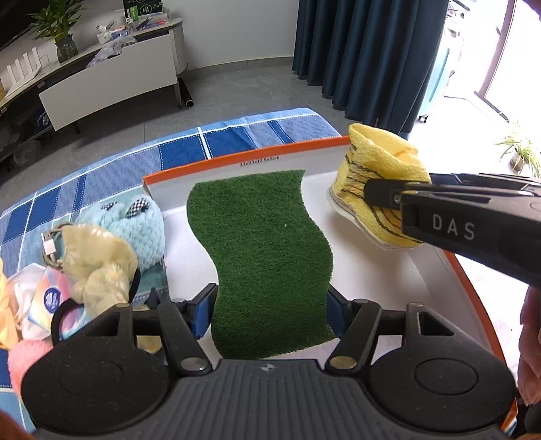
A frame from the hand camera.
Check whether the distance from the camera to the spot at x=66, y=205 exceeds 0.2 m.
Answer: Yes
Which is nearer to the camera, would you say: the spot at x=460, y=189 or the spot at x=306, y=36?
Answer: The spot at x=460, y=189
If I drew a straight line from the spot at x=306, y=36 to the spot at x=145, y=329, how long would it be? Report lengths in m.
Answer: 1.52 m
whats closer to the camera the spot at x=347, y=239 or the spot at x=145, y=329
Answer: The spot at x=145, y=329
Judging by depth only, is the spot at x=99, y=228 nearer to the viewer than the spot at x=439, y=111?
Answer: Yes
